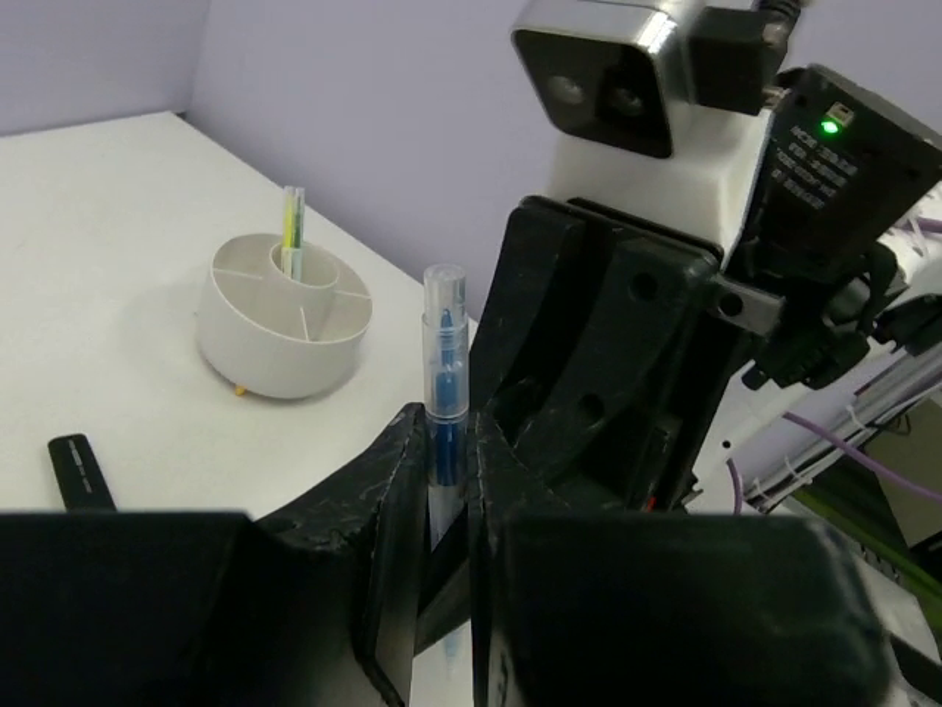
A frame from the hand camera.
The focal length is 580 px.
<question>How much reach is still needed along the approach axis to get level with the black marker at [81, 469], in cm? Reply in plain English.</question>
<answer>Ignoring sideways offset, the black marker at [81, 469] is ahead of the fingertips along the gripper's pointing direction by 10.9cm.</answer>
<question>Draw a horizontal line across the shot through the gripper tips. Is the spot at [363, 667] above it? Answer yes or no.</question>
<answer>No.</answer>
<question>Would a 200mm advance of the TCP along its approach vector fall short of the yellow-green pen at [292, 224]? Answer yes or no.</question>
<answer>Yes.</answer>
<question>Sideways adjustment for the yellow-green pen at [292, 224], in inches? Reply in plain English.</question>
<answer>The horizontal offset in the image from the tool tip to the yellow-green pen at [292, 224] is 6.0in left.</answer>
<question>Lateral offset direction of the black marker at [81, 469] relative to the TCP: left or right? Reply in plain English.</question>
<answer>The lateral correction needed for the black marker at [81, 469] is to the left.</answer>
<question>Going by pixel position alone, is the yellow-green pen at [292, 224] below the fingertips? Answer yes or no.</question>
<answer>No.</answer>
